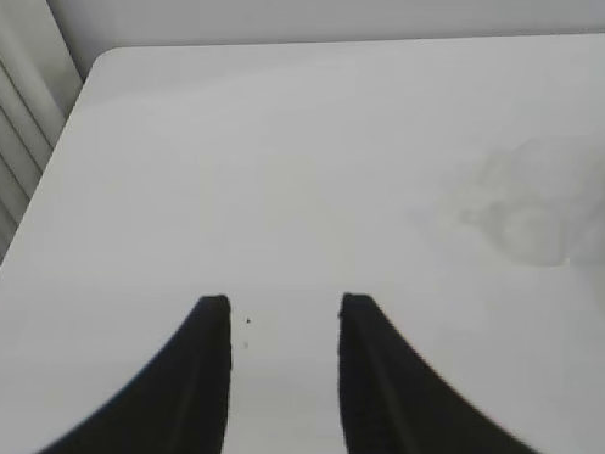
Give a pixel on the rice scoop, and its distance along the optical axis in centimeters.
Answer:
(547, 206), 52.2 centimeters

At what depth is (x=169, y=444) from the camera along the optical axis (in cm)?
7.2

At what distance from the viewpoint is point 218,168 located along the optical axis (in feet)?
1.924

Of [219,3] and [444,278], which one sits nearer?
[444,278]

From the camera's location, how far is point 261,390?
44.7 cm

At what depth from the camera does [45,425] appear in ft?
1.472

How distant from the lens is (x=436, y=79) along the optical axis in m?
0.632

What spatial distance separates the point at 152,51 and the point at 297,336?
1.387 feet

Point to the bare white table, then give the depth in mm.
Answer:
[278, 166], 579 mm

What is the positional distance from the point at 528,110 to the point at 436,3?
17.0 centimetres

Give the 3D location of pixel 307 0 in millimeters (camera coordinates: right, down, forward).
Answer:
(5, -249, 681)

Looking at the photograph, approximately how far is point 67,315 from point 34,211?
130 mm

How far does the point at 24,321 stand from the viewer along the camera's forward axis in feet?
1.649

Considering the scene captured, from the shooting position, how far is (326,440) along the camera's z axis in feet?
1.389

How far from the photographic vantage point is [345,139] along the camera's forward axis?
592 mm

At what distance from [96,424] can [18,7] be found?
0.653 metres

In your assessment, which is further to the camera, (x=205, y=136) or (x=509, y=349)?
(x=205, y=136)

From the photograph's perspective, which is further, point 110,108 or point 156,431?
point 110,108

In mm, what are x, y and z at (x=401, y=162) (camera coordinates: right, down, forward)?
(88, -58, 565)
